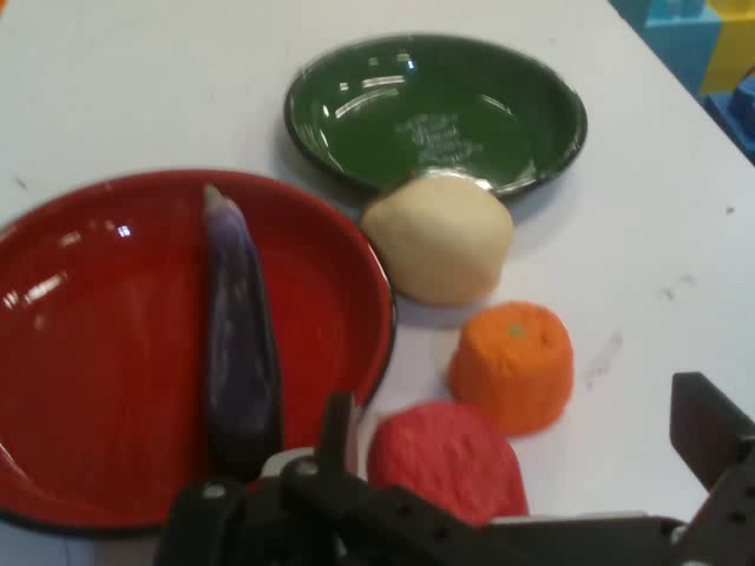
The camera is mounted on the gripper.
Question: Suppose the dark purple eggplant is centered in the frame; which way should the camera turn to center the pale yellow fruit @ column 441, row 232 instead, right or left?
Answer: Right

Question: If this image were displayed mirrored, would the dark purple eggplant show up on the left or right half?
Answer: Right

